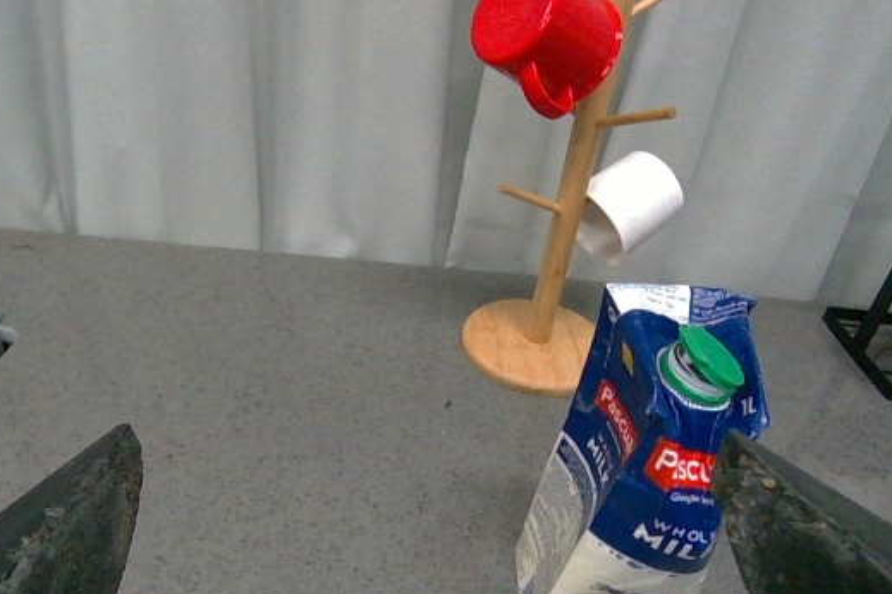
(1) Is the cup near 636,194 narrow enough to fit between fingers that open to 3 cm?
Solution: Nope
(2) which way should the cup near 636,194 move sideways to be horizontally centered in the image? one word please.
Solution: Left
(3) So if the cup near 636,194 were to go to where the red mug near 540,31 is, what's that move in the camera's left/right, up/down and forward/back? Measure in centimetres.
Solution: 10.5 cm left / 7.3 cm up / 11.9 cm back
